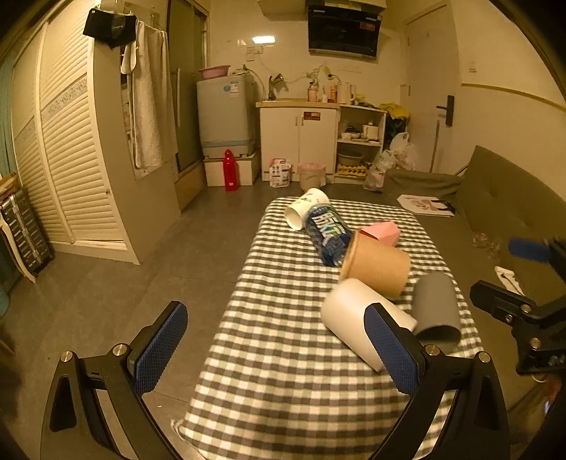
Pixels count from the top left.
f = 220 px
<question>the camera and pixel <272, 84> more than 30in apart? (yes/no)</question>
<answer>yes</answer>
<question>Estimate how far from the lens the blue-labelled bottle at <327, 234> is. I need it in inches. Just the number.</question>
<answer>13.1</answer>
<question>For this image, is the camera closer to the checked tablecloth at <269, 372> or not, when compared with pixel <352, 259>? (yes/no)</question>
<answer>yes</answer>
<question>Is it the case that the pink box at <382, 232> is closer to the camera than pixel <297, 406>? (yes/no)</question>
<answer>no</answer>
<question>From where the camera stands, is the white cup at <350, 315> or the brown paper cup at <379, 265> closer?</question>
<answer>white cup</answer>
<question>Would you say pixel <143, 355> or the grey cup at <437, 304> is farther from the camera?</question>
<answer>grey cup at <437, 304></answer>
